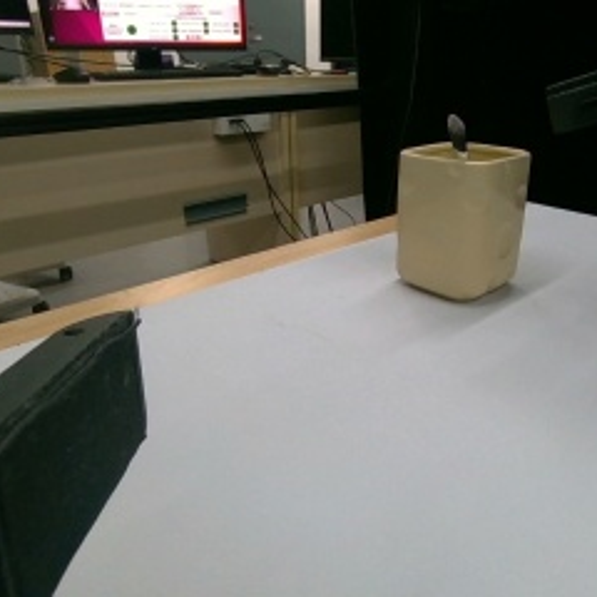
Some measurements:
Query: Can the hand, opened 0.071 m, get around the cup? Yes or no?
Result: no
